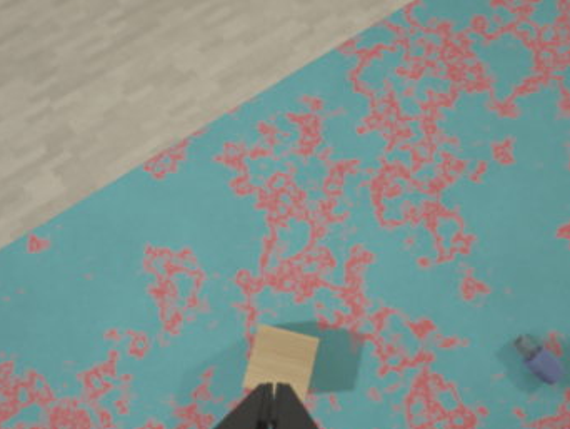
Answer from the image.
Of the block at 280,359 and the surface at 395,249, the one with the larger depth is the surface at 395,249.
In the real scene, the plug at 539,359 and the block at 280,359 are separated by 7.7 inches, point to point.
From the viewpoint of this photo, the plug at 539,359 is 11.1 inches away.
